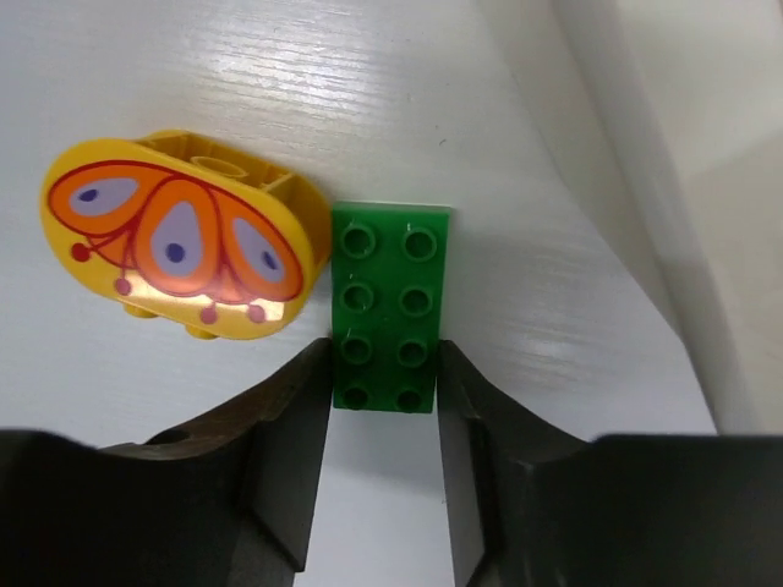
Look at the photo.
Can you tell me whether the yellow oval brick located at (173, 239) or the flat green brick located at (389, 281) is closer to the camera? The yellow oval brick.
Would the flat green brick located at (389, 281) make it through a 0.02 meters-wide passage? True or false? False.
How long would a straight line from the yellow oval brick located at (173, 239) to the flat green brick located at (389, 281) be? 0.06 meters.
